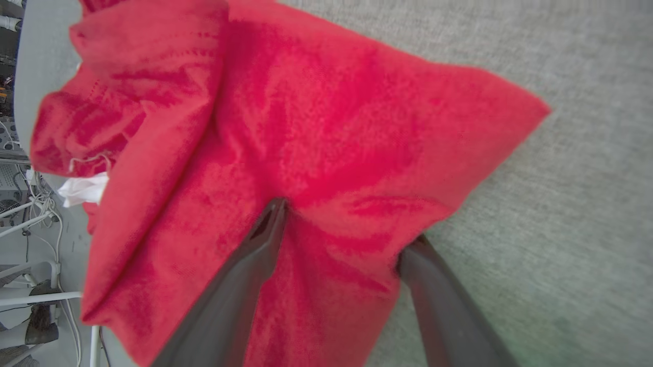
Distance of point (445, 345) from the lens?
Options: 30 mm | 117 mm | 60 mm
60 mm
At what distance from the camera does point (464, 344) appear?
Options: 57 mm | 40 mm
57 mm
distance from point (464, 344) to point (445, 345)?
5 mm
